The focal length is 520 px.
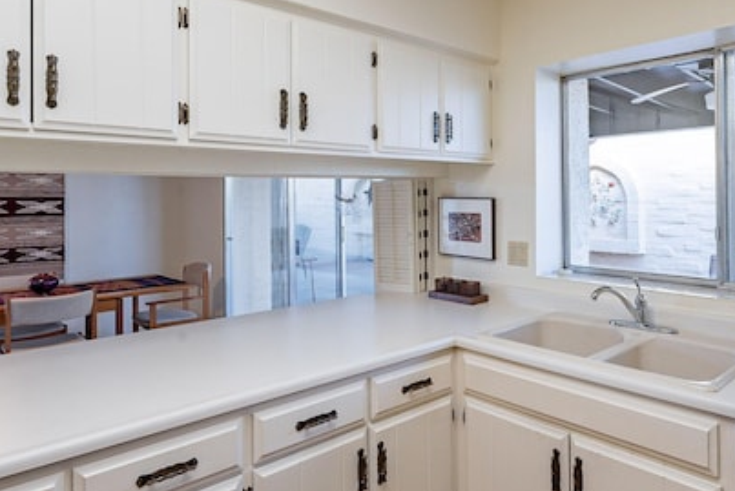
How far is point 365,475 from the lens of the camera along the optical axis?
69.4 inches

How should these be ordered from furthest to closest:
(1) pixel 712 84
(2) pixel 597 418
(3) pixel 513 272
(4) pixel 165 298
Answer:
(4) pixel 165 298, (3) pixel 513 272, (1) pixel 712 84, (2) pixel 597 418

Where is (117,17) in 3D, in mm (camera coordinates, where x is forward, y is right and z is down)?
(1513, -694, -649)

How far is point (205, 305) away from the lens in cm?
319

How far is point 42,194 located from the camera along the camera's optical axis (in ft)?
12.7

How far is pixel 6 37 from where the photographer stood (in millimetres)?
1378

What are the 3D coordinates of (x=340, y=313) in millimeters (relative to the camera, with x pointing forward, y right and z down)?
(2386, -105, 289)

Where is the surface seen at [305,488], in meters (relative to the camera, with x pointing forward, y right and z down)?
(1.64, -0.17, 0.70)

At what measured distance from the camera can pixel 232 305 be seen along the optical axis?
10.6ft

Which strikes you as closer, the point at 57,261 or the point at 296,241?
the point at 296,241

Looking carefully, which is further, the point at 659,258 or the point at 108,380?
the point at 659,258

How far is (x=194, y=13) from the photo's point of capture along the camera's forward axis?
5.36 feet

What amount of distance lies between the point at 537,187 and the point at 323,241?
136cm

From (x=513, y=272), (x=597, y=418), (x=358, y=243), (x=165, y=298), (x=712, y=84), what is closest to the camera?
(x=597, y=418)

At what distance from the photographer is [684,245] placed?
207 centimetres

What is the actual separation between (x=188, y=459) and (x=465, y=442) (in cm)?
100

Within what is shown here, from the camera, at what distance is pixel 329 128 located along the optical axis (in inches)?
76.8

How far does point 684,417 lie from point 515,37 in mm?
1821

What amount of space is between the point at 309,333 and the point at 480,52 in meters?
1.51

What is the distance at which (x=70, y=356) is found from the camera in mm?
1854

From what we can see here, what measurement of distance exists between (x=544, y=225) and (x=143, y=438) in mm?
1800

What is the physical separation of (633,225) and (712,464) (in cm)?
120

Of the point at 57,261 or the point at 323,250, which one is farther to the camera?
the point at 57,261
